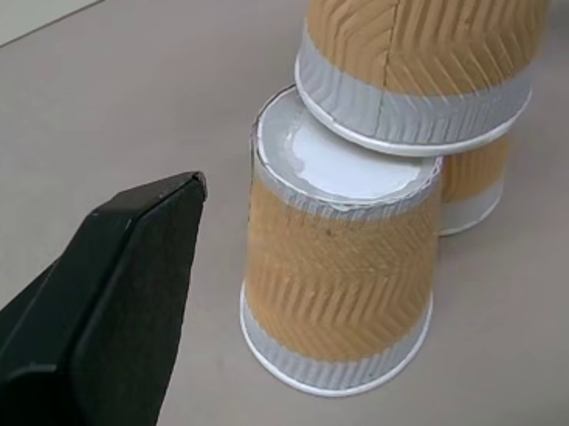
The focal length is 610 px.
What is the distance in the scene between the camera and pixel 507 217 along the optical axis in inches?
9.47

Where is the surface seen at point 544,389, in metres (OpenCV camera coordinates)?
(0.084, 0.058, 0.195)

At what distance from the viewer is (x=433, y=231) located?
17.0 centimetres

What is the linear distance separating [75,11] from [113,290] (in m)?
0.30

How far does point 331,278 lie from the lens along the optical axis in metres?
0.16

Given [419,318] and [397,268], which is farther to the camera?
[419,318]

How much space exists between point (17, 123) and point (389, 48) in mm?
200

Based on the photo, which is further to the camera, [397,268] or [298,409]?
[298,409]

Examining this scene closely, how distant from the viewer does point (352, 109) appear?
15.1 centimetres

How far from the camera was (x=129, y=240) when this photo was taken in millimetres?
76

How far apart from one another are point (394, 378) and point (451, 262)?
0.171 feet

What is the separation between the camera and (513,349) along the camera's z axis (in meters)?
0.20

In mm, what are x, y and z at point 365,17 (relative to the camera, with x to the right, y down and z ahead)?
(18, -45, 136)

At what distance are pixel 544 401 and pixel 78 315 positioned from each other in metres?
0.17

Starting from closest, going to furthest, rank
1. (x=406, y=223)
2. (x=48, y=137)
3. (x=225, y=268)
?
(x=406, y=223)
(x=225, y=268)
(x=48, y=137)

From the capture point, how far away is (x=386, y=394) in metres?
0.20

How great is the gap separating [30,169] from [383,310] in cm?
16.4

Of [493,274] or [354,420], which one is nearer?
[354,420]

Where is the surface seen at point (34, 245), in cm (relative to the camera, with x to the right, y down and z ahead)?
(-9.1, 1.1, 23.8)

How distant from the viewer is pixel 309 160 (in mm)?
155

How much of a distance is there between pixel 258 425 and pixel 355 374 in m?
0.03

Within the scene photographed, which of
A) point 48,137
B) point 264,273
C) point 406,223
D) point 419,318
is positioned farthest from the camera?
point 48,137

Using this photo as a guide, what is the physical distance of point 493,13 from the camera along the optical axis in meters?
0.13
